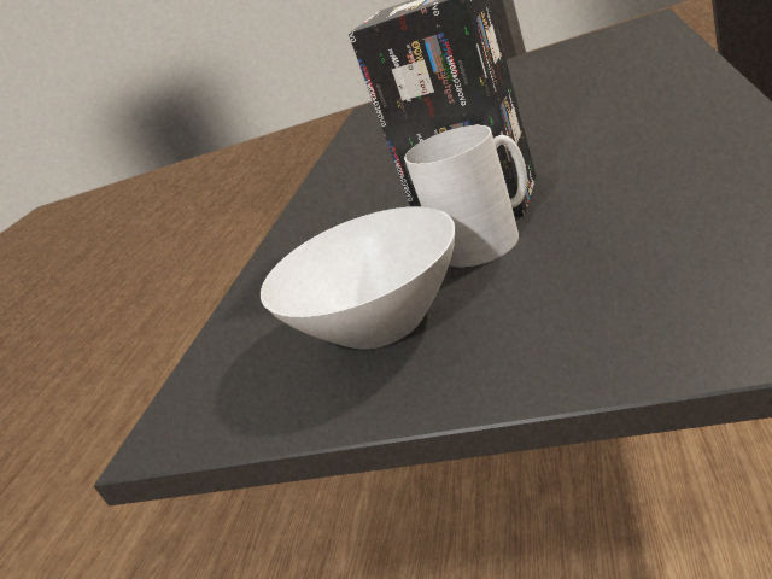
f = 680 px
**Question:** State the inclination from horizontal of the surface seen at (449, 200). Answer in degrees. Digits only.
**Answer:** 89

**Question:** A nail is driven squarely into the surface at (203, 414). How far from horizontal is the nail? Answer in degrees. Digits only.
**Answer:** 90

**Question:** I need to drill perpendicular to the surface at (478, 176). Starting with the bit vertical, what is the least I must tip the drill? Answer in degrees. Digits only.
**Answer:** 90

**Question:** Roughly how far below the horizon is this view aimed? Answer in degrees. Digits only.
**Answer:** 27

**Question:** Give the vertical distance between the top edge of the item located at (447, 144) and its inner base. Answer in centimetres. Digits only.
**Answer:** 11.7

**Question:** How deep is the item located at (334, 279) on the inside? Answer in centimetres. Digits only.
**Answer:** 7.5

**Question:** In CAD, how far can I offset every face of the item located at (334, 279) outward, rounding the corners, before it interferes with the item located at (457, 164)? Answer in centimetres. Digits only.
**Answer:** 0.8

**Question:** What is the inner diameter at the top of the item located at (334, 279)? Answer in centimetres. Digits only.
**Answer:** 19.2

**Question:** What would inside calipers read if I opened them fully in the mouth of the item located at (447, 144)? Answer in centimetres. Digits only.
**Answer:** 9.0

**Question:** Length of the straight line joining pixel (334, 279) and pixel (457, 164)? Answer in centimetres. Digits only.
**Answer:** 17.8

